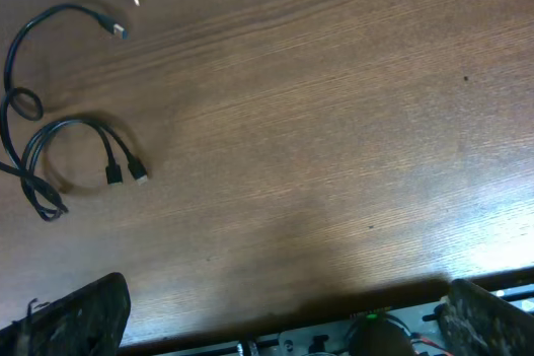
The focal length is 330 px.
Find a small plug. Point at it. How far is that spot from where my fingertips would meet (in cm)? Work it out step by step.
Where the fingertips would meet: at (289, 293), depth ≈ 9.5 cm
Small plug: at (136, 167), depth ≈ 39.4 cm
Forward = object depth - fingertip depth = 39.4 - 9.5 = 29.9 cm
Right of the fingertips ≈ -18.5 cm
Down from the fingertips ≈ -4.1 cm
Straight-line distance = √(forward² + right² + down²) = √(29.9² + (-18.5)² + (-4.1)²) = 35.4 cm
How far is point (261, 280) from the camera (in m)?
0.377
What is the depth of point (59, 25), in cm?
40.7
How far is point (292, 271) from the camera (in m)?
0.372
